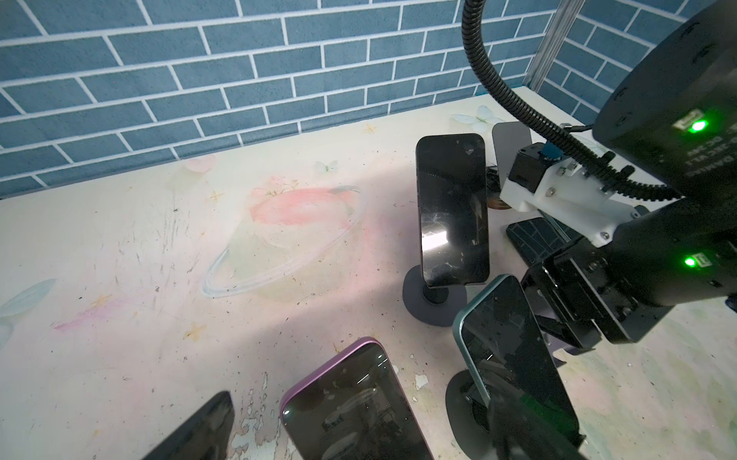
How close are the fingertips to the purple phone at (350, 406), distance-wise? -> I estimate 0.075 m.
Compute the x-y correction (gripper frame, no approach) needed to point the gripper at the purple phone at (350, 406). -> You'd move 0.003 m left and 0.063 m down.
